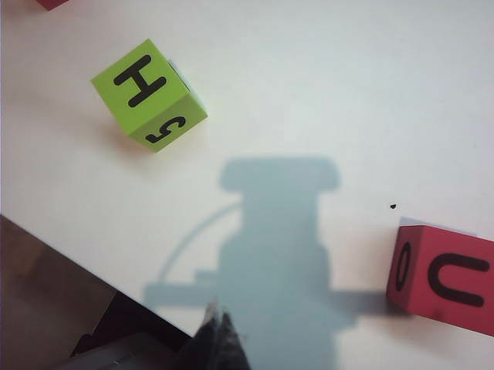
alignment move for the lime green block near column 147, row 96?
=> The move is 6.5cm left and 0.8cm up.
Looking down the gripper's axis, how far ahead of the tips is the red block near column 441, row 274?
=> 8.2cm in the pointing direction.
Must the jaws be moved left so they line up with the red block near column 441, row 274? True or false?
=> false
